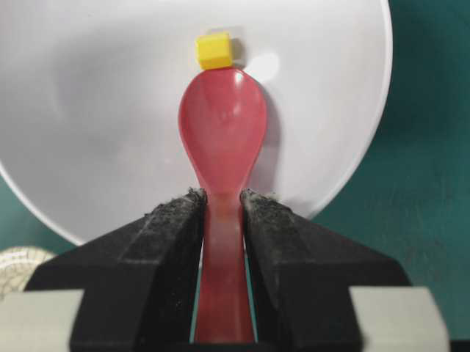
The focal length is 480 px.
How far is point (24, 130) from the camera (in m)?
0.19
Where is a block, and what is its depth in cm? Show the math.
Position in the image: (213, 47)
Endpoints: (211, 34), (216, 68)
Span in pixels = √((216 − 211)² + (68 − 34)²) = 34 px
Physical span ≈ 1.5 cm
Depth = focal length × physical span / span in pixels = 480 × 1.5 / 34 = 21.2 cm
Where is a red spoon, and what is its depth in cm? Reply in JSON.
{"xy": [222, 108], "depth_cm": 20.3}
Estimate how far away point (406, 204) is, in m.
0.23
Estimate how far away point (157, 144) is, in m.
0.23
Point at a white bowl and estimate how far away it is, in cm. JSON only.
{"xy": [97, 73], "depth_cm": 22.1}
